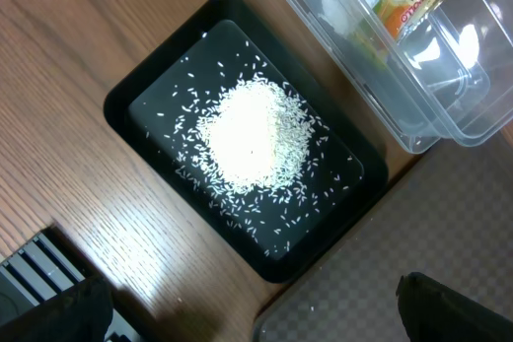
### How big is the gap between the gripper tips and the black tray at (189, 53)? In centimetres, please.
32.5 centimetres

